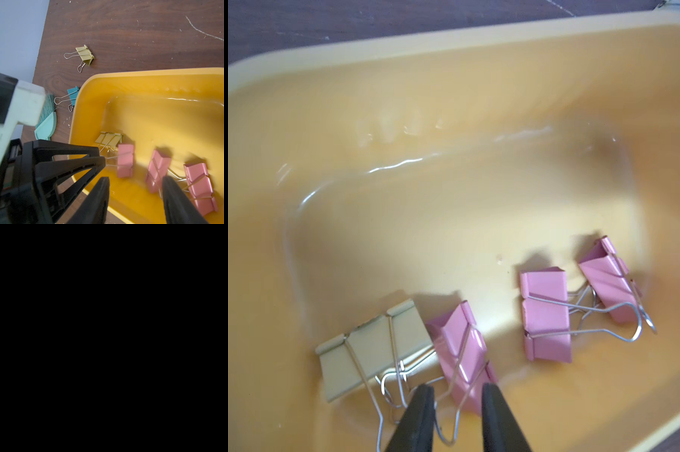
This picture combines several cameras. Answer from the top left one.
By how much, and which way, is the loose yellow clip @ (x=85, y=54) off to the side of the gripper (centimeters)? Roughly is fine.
I'd say 11 centimeters left.
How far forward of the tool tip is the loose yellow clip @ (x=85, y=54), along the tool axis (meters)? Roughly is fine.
0.28 meters or so.
